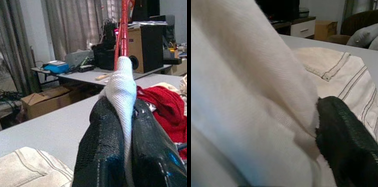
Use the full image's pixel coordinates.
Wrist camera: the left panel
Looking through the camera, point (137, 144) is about 6 cm away.
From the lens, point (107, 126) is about 6 cm away.
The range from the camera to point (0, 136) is 76 cm.
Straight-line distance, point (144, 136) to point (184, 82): 73 cm.
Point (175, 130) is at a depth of 53 cm.
